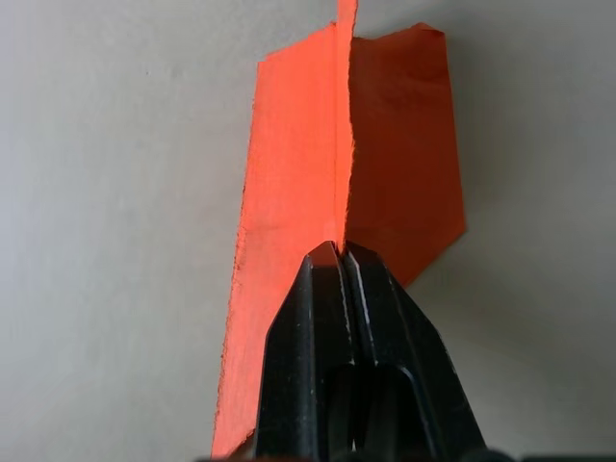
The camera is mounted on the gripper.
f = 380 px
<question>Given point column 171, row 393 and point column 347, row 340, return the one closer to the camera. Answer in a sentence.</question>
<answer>It looks like point column 347, row 340 is nearer.</answer>
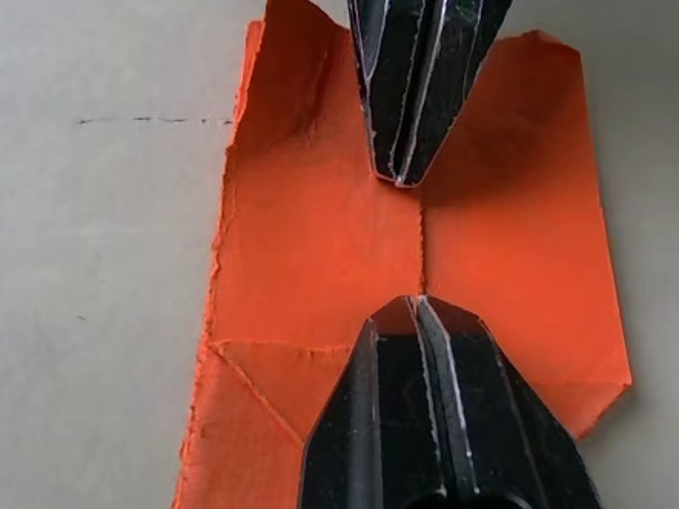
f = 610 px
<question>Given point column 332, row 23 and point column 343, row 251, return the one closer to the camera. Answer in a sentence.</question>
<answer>It looks like point column 343, row 251 is nearer.</answer>
